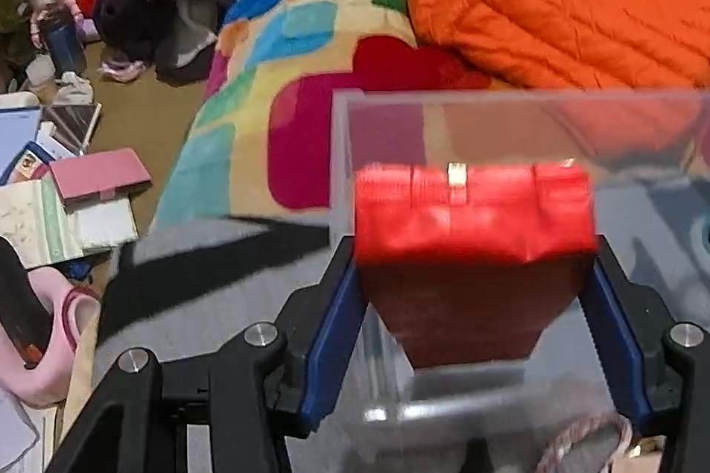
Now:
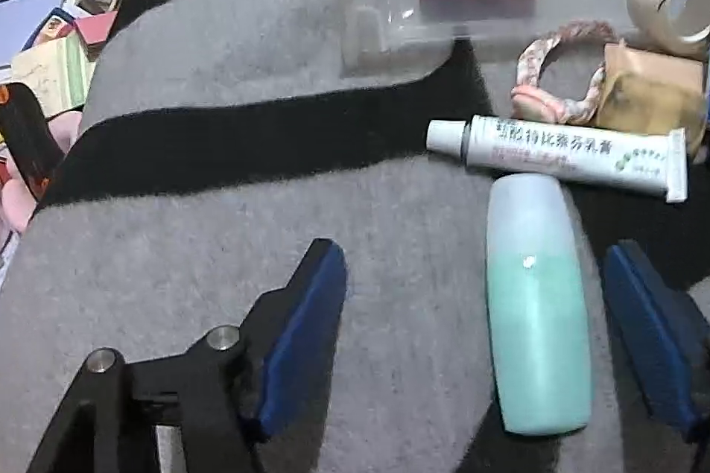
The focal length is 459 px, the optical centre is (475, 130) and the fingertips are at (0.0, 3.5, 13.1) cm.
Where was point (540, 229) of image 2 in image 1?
out of view
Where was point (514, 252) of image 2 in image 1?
out of view
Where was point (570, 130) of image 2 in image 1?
out of view
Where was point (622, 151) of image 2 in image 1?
out of view
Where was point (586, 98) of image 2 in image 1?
out of view
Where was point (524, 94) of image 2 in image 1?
out of view
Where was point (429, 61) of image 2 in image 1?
[446, 467]
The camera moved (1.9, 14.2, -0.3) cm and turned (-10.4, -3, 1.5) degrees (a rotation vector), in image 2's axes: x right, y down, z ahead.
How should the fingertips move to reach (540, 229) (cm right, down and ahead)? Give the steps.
Same point in image 1: out of view, so can't triangulate
Estimated depth: about 11.5 cm
Right of the camera = (x - centre x) * depth / focal length = (540 - 475) * 11.5 / 459 = 1.6 cm
Down from the camera = (y - centre y) * depth / focal length = (229 - 130) * 11.5 / 459 = 2.5 cm
From the fingertips = (right, down, depth) - fingertips = (1.6, 2.5, 11.5) - (0.0, 3.5, 13.1) = (1.6, -1.0, -1.6) cm
Would closing now pinch that exact spot? maybe
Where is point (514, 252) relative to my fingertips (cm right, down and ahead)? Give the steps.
Same point in image 1: out of view, so can't triangulate
Estimated depth: about 11.2 cm
Right of the camera = (x - centre x) * depth / focal length = (514 - 475) * 11.2 / 459 = 1.0 cm
Down from the camera = (y - centre y) * depth / focal length = (252 - 130) * 11.2 / 459 = 3.0 cm
From the fingertips = (right, down, depth) - fingertips = (1.0, 3.0, 11.2) - (0.0, 3.5, 13.1) = (1.0, -0.5, -1.9) cm
Would closing now pinch that exact spot? yes
